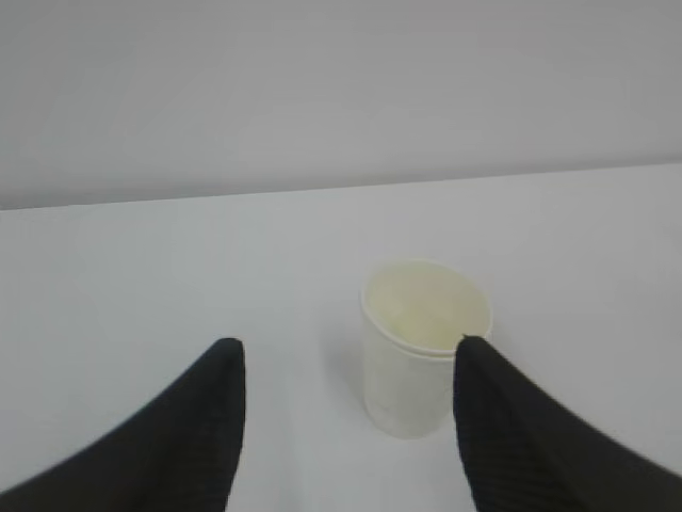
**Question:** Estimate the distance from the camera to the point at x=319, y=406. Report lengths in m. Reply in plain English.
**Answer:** Depth: 0.324 m.

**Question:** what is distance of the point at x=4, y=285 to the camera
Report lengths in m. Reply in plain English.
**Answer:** The depth is 0.396 m.

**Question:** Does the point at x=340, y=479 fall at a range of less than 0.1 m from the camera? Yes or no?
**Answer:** no

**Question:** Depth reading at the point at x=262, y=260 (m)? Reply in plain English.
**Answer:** 0.434 m or so.

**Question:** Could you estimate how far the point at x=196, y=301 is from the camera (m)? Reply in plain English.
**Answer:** It's 0.393 m away.

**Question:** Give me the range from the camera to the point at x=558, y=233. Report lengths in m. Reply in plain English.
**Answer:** About 0.485 m from the camera.

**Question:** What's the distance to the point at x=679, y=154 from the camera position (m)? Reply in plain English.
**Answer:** Around 0.631 m.

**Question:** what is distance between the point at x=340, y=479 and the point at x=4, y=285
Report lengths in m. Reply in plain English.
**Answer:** Estimated: 0.290 m.

